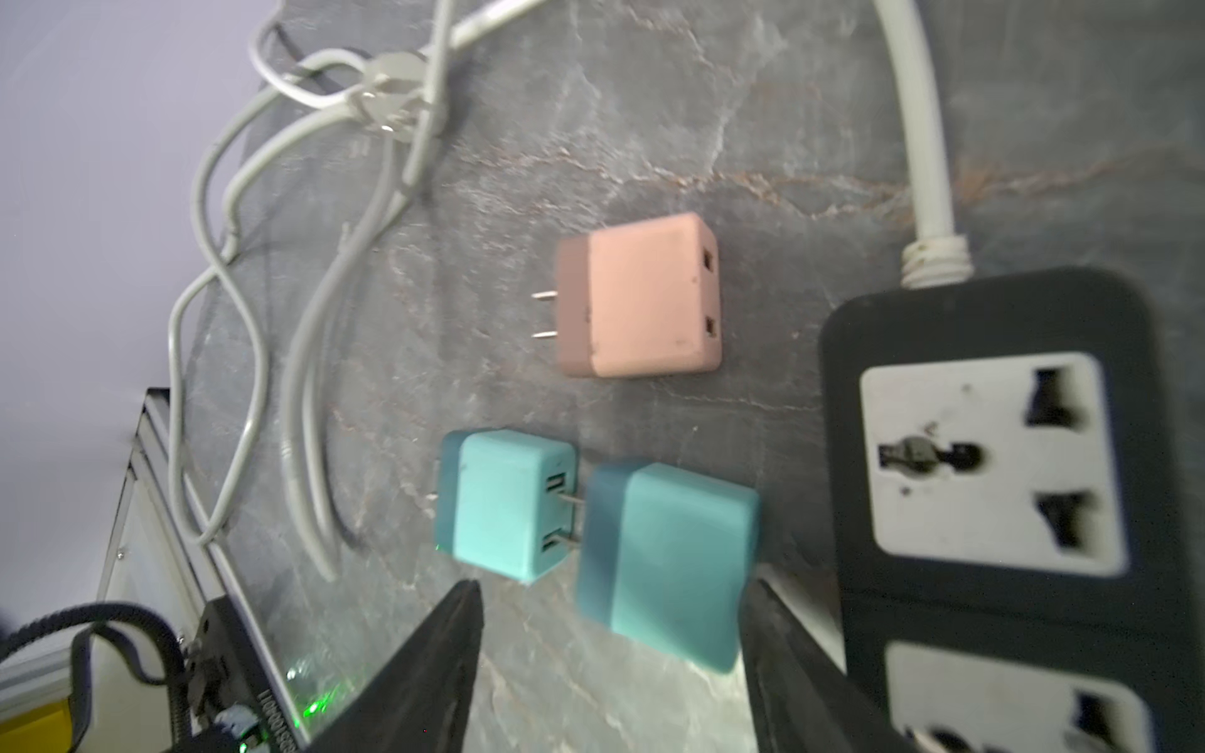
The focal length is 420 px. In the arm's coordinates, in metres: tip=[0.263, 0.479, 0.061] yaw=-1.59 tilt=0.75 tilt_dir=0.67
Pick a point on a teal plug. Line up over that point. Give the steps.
Teal plug: at (504, 516)
Going straight down, the gripper lands at: (642, 574)
Error right in the image ≈ -0.050 m
Error up in the image ≈ 0.008 m
Image right, in the arm's axes = (cos(yaw), sin(yaw)) = (cos(-1.59), sin(-1.59)) = (-0.019, -1.000)
Image up, in the arm's axes = (-sin(yaw), cos(yaw)) = (1.000, -0.019)
Move = error right × image right + error up × image up = -0.050 × (-0.019, -1.000) + 0.008 × (1.000, -0.019) = (0.009, 0.050) m
Goal = tip + move = (0.263, 0.479) + (0.009, 0.050) = (0.272, 0.529) m
Distance to move = √(0.009² + 0.050²) = 0.051 m
Lined up to begin with (within 0.02 m)? 0.051 ≥ 0.02, so no
